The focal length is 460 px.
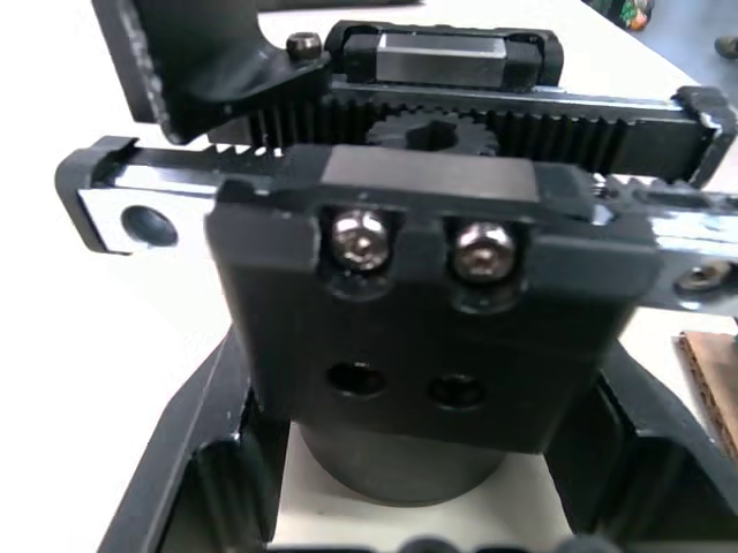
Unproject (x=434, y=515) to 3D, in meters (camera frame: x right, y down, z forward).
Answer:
(0.012, 0.044, 0.082)

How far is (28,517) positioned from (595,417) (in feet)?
0.32

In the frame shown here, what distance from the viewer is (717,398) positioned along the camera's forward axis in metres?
0.10

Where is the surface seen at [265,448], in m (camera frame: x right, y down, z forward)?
(-0.015, 0.025, 0.065)

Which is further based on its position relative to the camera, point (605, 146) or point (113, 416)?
point (113, 416)

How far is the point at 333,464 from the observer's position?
80 millimetres

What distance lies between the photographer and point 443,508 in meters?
0.08

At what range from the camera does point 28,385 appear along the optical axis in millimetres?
102

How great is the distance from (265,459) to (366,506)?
2.9 centimetres

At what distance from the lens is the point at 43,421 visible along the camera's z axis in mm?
95

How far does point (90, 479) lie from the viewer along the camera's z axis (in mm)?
86

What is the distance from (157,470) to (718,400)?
4.22 inches

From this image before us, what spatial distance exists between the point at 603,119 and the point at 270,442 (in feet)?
0.21

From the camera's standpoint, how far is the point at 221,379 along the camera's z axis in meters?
0.07

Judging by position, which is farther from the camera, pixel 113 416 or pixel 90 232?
pixel 113 416

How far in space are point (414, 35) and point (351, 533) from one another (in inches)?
3.29

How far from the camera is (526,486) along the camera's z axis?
85 mm

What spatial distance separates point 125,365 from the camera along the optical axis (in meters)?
0.10

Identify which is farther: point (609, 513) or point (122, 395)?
point (122, 395)

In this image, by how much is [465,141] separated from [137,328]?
0.314 feet

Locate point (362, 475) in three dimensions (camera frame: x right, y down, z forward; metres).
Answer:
(-0.001, 0.034, 0.076)
